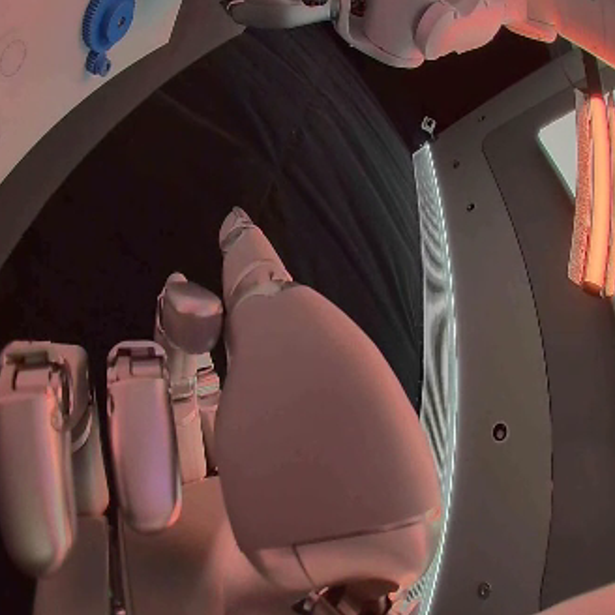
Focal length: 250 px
camera-to-spot at pixel [70, 105] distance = 0.15 m.
depth at the spot at pixel [450, 272] = 1.78 m.
the spot at pixel [424, 252] observed depth = 1.91 m.
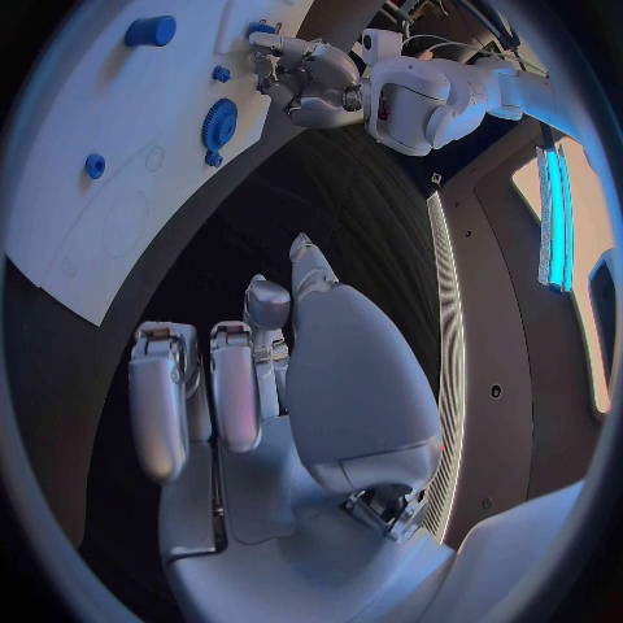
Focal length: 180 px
camera-to-spot at pixel [316, 210] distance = 0.78 m.
depth at the spot at pixel [439, 371] = 1.09 m.
the spot at pixel [158, 258] observed depth = 0.22 m.
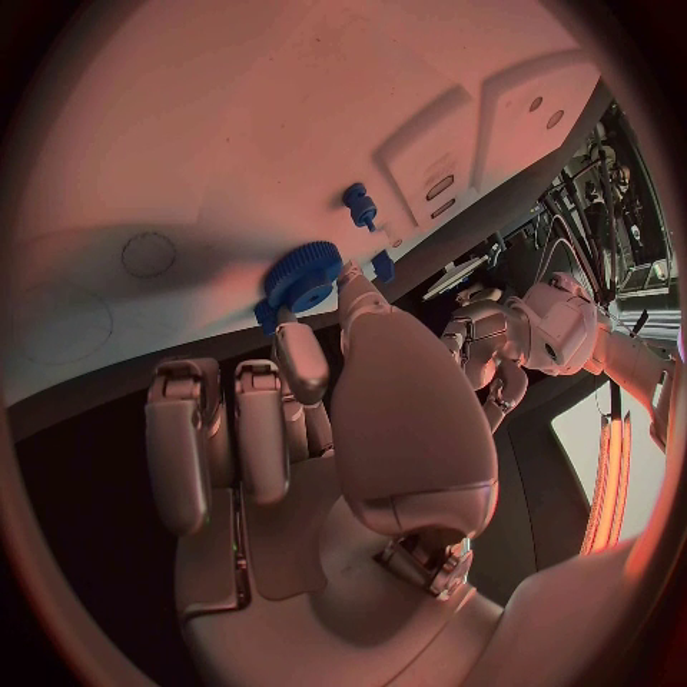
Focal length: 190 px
camera-to-spot at pixel [352, 163] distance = 0.07 m.
depth at the spot at pixel [312, 254] = 0.11 m.
the spot at pixel [291, 223] observed depth = 0.09 m.
